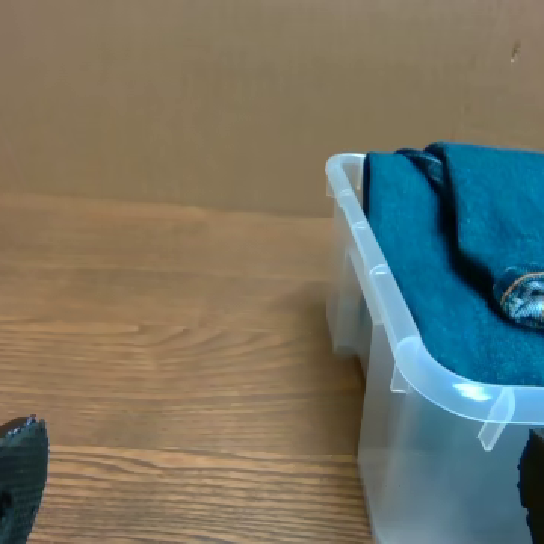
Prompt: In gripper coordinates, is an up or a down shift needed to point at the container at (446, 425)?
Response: down

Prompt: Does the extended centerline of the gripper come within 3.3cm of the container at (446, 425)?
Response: no

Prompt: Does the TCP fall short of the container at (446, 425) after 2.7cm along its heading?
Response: yes

